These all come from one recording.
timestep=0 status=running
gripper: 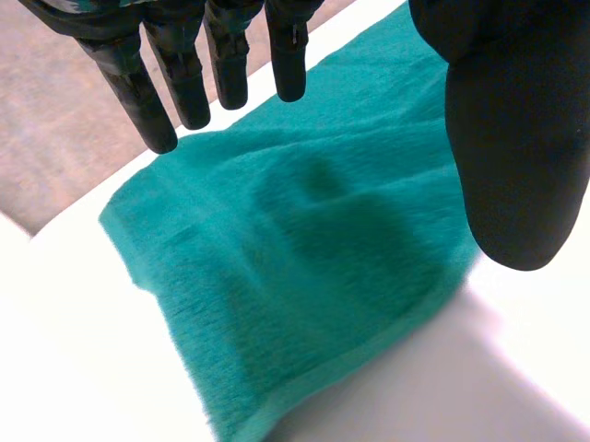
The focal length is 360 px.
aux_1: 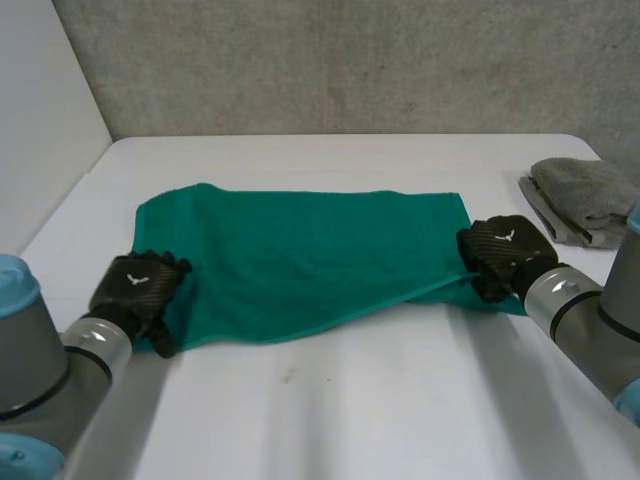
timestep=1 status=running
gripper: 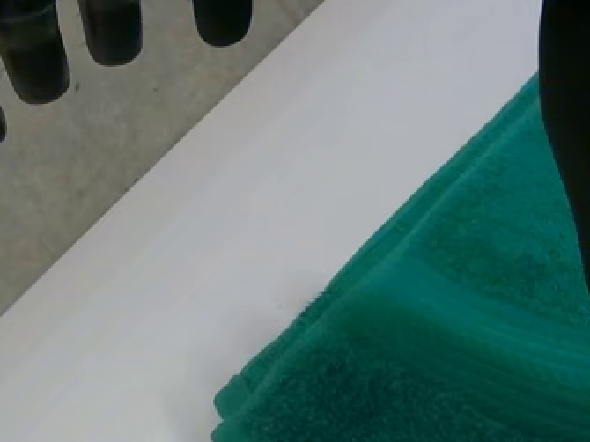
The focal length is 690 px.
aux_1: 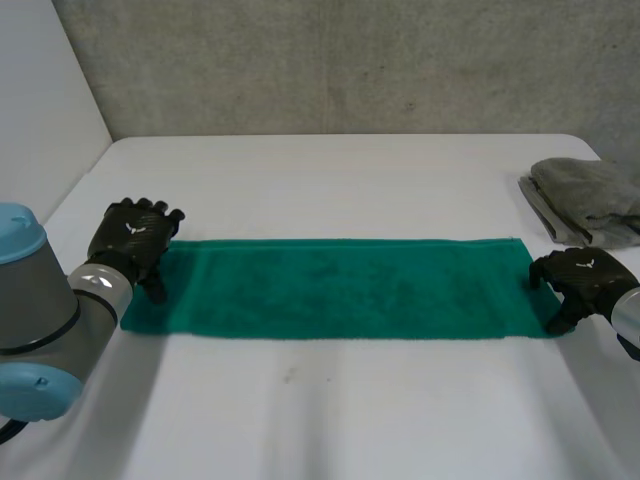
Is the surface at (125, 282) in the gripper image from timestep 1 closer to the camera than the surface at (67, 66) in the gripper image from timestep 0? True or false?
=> true
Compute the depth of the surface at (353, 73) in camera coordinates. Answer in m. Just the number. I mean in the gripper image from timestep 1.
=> 0.484
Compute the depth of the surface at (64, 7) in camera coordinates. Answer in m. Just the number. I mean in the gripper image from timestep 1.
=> 0.612
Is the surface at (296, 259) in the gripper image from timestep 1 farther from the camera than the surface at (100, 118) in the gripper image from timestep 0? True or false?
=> false
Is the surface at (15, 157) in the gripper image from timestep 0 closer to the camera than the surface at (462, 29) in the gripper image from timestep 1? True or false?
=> false
